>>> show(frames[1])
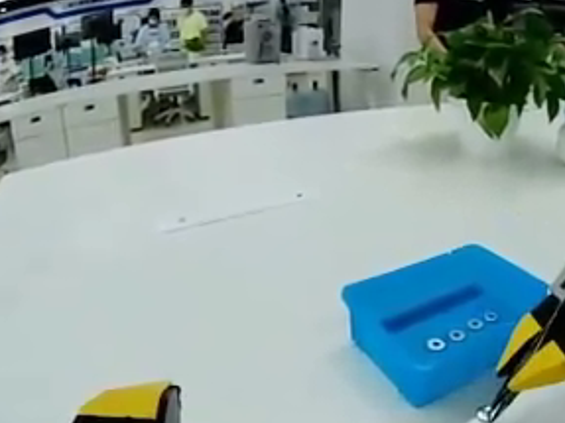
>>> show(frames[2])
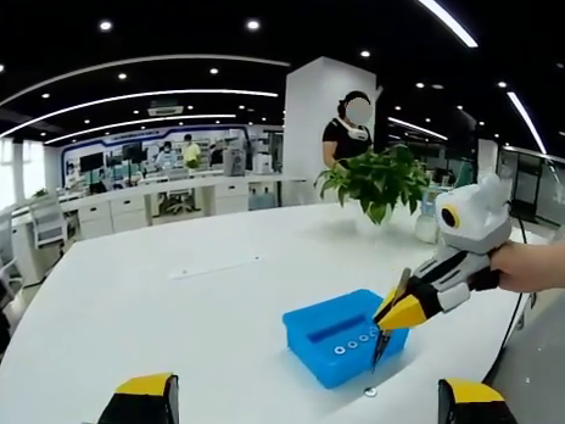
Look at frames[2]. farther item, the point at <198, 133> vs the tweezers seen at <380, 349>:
point at <198, 133>
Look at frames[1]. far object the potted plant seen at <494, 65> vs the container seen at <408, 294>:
potted plant
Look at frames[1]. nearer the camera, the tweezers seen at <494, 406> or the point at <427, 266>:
tweezers seen at <494, 406>
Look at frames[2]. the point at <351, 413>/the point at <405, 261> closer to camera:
point at <351, 413>
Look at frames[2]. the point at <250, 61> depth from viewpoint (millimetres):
3558
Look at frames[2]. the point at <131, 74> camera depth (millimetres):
3261
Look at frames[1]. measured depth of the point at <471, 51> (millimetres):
722
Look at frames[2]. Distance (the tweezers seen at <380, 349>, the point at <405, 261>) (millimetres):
492
